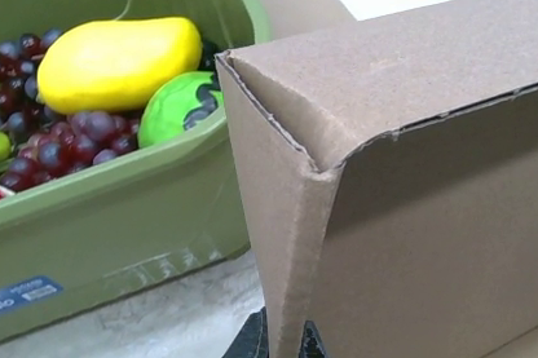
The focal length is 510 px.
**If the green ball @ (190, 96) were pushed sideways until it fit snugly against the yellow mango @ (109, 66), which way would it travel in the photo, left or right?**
Left

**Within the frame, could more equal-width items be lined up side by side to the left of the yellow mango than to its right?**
No

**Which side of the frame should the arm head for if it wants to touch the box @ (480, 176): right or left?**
Right

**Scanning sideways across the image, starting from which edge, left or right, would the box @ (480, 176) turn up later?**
Left

